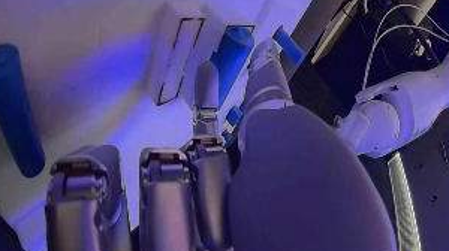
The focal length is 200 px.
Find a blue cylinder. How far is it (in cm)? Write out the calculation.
Position in the image: (238, 42)
Edge pixels: (211, 55), (240, 71)
Size in the image = √((240 − 211)² + (71 − 55)²) = 33 px
True size ≈ 2.2 cm
Distance = focal length × true size / size in the image = 200 × 2.2 / 33 = 13.3 cm
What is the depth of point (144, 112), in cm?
14.0
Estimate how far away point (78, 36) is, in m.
0.065
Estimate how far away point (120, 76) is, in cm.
9.9
